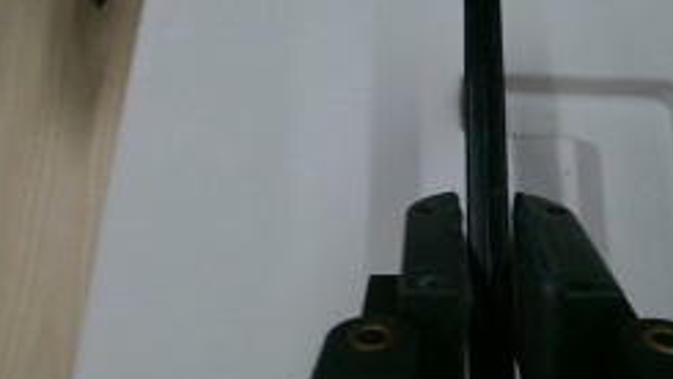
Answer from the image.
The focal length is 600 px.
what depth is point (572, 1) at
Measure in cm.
14.0 cm.
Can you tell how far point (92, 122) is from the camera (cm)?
31.9 cm.
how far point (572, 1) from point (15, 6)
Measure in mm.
310 mm.
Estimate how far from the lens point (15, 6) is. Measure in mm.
346 mm.
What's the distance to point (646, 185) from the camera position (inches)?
5.0 in.
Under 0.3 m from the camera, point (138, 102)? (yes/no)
Yes.
